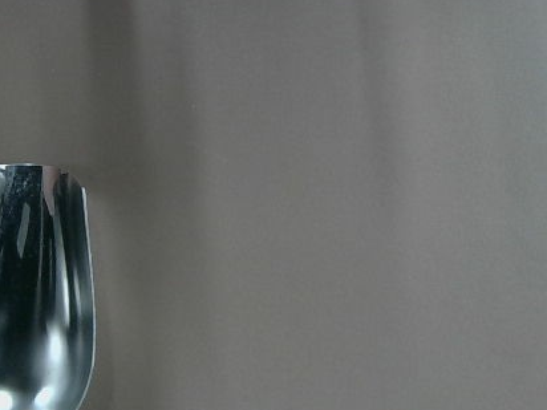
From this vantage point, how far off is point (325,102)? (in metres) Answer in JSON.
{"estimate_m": 0.330}
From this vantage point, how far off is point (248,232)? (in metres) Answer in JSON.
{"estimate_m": 0.324}
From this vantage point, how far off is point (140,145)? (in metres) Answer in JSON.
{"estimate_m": 0.322}
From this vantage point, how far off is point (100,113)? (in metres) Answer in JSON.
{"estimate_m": 0.321}
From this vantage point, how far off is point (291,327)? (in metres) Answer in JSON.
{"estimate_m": 0.323}
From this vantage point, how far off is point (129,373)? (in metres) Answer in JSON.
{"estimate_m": 0.316}
